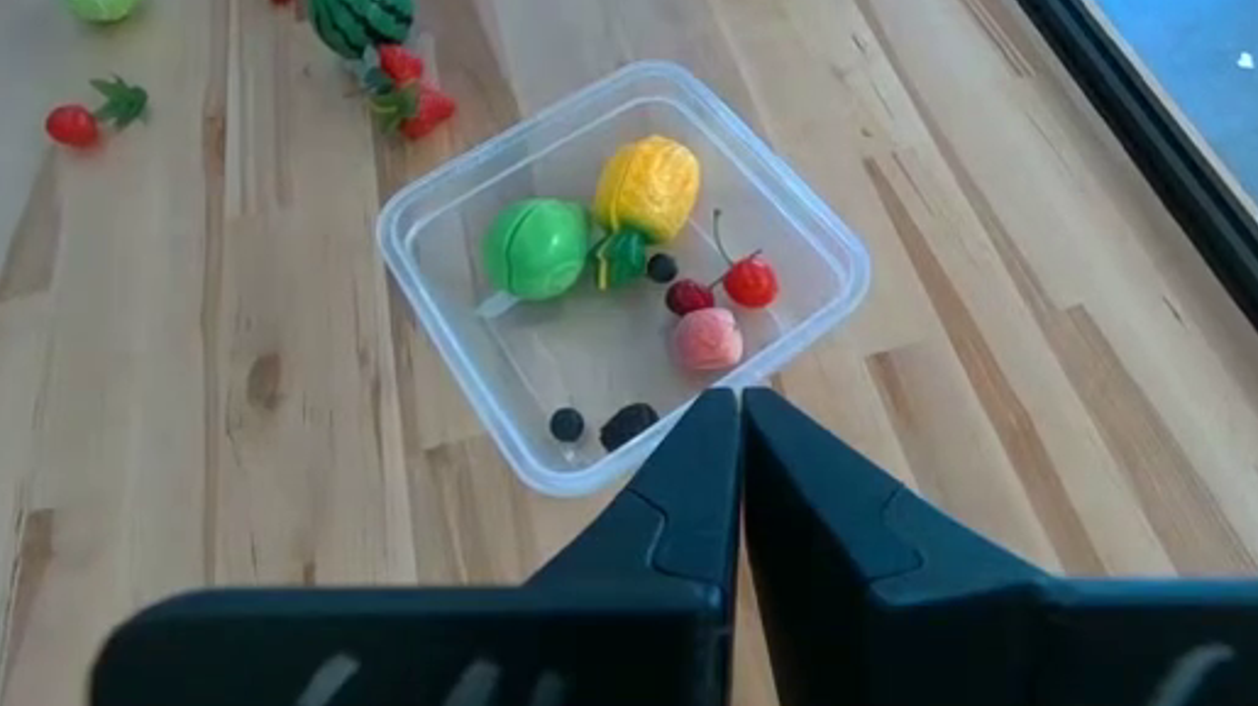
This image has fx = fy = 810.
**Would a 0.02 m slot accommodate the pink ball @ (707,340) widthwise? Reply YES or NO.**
NO

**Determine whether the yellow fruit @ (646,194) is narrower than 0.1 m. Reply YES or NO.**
YES

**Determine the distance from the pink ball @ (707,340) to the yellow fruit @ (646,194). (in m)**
0.078 m

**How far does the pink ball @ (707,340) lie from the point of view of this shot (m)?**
0.374 m

